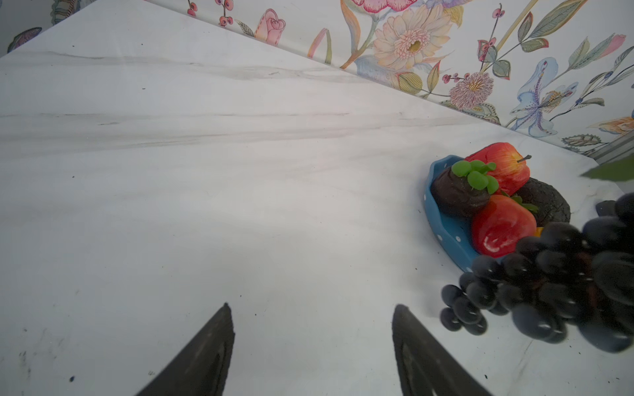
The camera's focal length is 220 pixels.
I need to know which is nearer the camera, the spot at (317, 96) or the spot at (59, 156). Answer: The spot at (59, 156)
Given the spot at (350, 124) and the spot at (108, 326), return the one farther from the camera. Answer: The spot at (350, 124)
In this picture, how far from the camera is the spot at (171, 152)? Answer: 22.9 cm
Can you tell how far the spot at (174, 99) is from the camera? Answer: 26.8 cm
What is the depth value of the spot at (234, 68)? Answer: 33.5 cm
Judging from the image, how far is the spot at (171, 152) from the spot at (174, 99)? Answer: 8.0 cm
